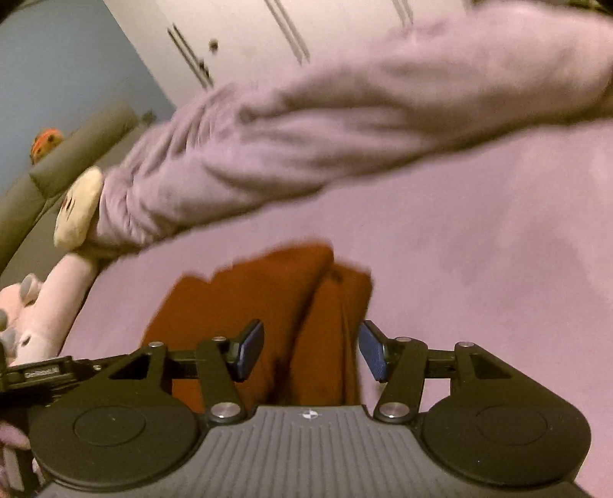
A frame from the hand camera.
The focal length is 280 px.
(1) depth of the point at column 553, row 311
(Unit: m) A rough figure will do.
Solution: Approximately 0.15 m.
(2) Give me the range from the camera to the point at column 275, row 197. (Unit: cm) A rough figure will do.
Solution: It's about 44 cm away.
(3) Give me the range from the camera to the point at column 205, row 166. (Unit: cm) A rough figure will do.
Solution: About 48 cm from the camera.
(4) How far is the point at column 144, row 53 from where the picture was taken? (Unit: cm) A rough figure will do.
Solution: That's 172 cm.
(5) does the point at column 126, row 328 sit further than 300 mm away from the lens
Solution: Yes
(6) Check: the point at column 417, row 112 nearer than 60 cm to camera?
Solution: Yes
